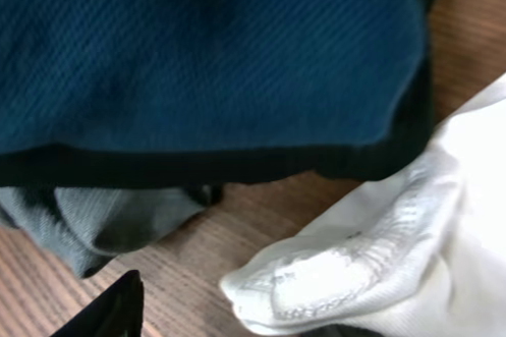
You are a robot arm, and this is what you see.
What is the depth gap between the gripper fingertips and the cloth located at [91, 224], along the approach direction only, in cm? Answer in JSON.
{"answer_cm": 1.3}
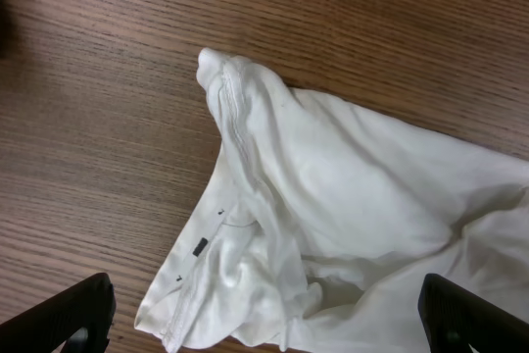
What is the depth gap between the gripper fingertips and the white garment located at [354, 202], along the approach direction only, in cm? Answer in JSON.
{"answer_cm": 8.1}
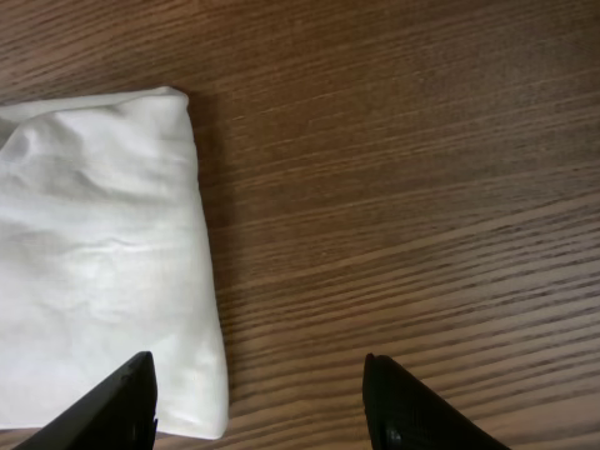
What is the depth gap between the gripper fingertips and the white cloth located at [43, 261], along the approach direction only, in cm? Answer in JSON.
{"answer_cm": 10.3}
